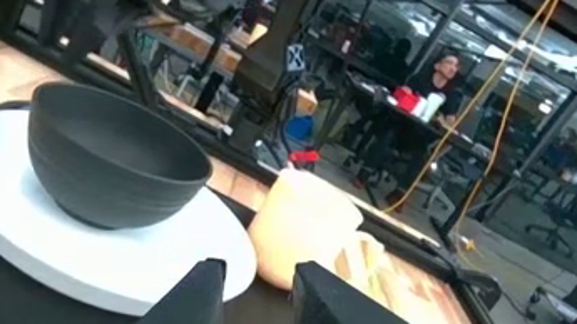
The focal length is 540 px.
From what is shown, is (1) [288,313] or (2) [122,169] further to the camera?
(1) [288,313]

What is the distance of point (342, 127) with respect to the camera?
15.525 ft

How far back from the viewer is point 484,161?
4855mm

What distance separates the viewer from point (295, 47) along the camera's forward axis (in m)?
0.71

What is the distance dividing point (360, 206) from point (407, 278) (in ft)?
0.54

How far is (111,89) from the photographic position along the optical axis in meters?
0.73

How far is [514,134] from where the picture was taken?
16.153ft

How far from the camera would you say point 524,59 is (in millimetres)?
4769

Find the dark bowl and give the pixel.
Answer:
(116,152)

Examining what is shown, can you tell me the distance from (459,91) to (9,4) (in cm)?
451.0

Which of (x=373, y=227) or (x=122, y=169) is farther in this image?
(x=373, y=227)

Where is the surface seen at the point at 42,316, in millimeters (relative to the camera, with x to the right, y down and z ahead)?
(-148, 93, 306)

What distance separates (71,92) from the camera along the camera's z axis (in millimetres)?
436

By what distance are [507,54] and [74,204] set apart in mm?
4860

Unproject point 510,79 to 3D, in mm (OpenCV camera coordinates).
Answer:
(1810, -672, 4811)

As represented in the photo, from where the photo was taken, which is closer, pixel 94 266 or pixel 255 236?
pixel 94 266

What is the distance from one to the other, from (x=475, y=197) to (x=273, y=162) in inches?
180.97

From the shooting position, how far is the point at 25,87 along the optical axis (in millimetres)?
611
